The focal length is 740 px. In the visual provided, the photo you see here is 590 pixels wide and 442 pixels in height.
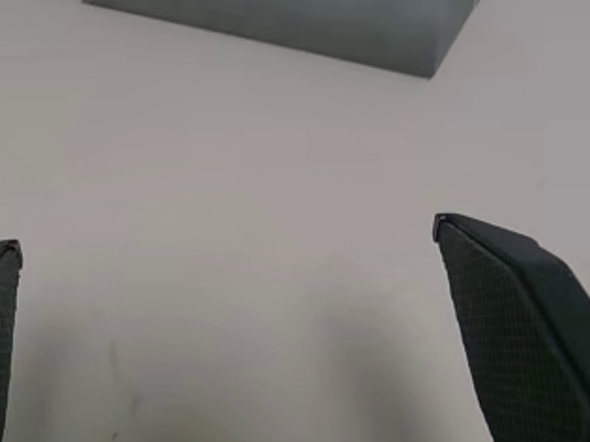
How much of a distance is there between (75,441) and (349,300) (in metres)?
0.08

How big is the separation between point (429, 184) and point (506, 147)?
3.3cm

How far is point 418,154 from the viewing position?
0.791ft

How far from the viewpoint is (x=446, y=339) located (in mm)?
186

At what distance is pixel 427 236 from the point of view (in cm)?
21.3

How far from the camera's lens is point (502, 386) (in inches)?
4.26

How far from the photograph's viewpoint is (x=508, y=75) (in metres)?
0.28

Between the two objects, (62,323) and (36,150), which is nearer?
(62,323)

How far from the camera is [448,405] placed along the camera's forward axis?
17.2 centimetres

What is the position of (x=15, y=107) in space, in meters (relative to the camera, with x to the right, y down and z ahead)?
(-0.100, -0.041, 0.253)

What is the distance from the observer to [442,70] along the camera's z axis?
27.8 centimetres

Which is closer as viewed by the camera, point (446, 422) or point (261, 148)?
point (446, 422)

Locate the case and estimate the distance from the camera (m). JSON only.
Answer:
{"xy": [280, 2], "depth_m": 0.279}

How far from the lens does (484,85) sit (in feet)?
0.89

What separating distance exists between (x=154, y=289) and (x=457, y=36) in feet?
0.56

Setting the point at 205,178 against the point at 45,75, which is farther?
the point at 45,75

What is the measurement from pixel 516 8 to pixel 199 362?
0.705 feet

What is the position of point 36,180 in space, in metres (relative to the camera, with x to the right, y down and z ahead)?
(-0.081, -0.013, 0.224)
